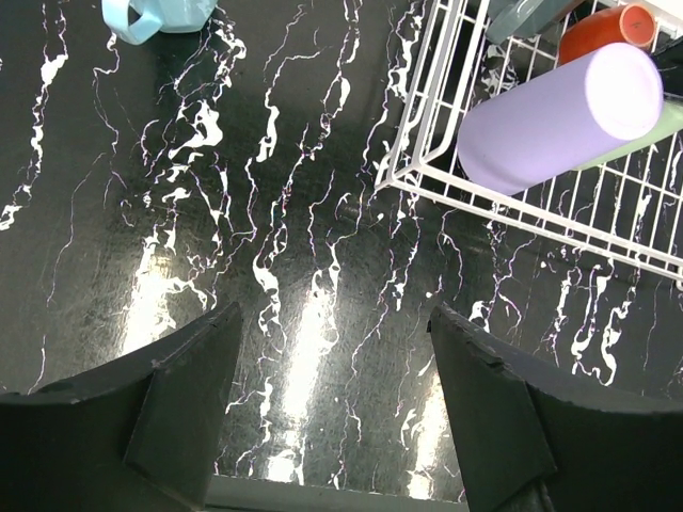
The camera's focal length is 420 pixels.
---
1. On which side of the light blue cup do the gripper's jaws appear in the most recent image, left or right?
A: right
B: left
A
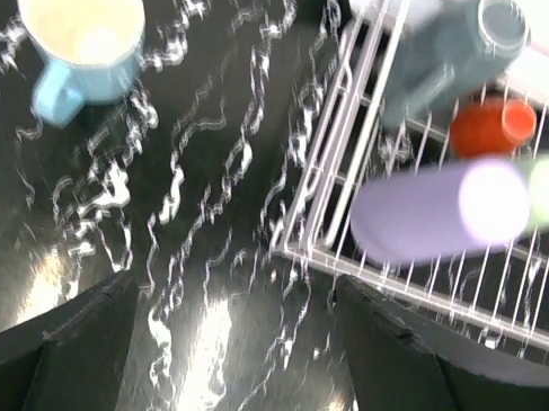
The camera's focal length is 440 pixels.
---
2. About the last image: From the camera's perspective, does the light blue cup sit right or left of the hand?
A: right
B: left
B
